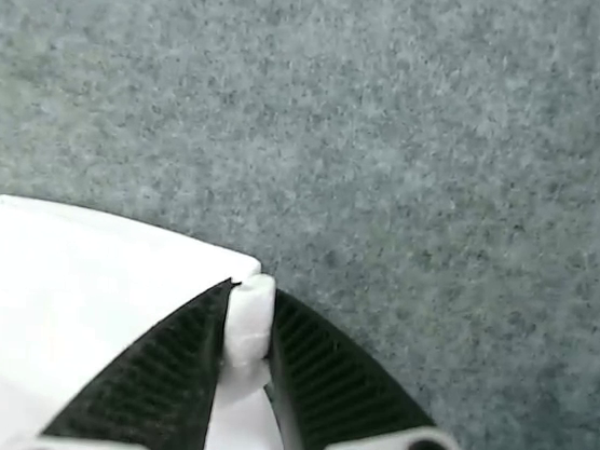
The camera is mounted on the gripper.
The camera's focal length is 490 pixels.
Q1. depth from camera for the point at (x=125, y=396)
A. 43 millimetres
B. 88 millimetres
C. 21 millimetres
D. 178 millimetres
A1. B

Q2. Looking at this photo, what's the depth of the point at (x=522, y=313)?
A. 238 millimetres
B. 138 millimetres
C. 706 millimetres
D. 410 millimetres
A2. B

Q3. Report the depth value at the point at (x=335, y=337).
A. 51 millimetres
B. 524 millimetres
C. 242 millimetres
D. 112 millimetres
A3. D

Q4. Please compare the point at (x=135, y=62) and the point at (x=380, y=375) and say which is nearer to the camera.
A. the point at (x=135, y=62)
B. the point at (x=380, y=375)
A4. B

Q5. If you measured straight from the point at (x=214, y=302) to the point at (x=595, y=100) with a ruler, what would you get?
A. 172 millimetres
B. 113 millimetres
A5. B

Q6. How far away from the viewer does the point at (x=214, y=302) sit?
A. 13 millimetres
B. 58 millimetres
C. 27 millimetres
D. 121 millimetres
A6. D

